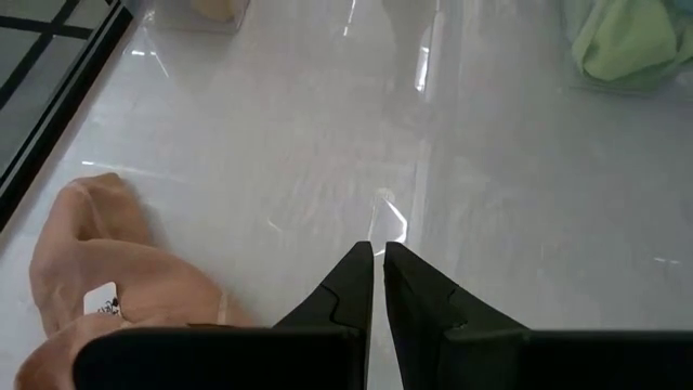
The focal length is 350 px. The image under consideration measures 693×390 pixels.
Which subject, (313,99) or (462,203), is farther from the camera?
(313,99)

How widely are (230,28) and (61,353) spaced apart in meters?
0.41

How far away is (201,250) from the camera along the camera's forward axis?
348 millimetres

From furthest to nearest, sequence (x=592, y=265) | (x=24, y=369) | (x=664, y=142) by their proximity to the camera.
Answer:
(x=664, y=142), (x=592, y=265), (x=24, y=369)

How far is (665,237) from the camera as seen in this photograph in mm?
340

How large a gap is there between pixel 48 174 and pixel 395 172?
387 millimetres

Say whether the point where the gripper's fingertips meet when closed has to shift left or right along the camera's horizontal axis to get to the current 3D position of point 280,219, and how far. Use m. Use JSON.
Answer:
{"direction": "left", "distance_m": 0.079}

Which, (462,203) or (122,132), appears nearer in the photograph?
(462,203)

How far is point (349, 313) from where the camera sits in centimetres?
6.3

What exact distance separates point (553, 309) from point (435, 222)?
13.1 centimetres

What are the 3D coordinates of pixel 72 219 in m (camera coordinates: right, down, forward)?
(-0.242, 0.019, 0.304)

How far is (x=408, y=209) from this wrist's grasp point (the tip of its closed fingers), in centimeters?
25.5

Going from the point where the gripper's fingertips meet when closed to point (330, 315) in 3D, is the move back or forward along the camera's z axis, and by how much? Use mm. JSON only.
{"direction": "back", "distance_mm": 48}

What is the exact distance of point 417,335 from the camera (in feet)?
0.24

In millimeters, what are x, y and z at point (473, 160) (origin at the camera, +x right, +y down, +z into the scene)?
(135, -40, 379)

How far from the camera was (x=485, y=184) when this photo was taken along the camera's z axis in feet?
1.21

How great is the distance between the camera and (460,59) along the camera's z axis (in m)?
0.44

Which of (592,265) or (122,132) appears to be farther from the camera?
(122,132)

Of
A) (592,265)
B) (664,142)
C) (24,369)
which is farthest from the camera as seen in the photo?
(664,142)

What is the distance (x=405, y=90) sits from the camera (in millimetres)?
419

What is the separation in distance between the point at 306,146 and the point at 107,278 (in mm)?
225

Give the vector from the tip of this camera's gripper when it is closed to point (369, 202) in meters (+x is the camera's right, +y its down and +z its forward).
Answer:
(0.012, -0.015, 0.254)

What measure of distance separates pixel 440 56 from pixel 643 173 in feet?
0.85

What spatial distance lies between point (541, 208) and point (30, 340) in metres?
0.51

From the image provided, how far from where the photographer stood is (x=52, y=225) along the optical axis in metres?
0.30

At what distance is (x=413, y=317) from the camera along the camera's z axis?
0.07 meters

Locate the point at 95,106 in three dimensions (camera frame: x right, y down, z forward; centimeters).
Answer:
(-30.9, -11.2, 42.5)
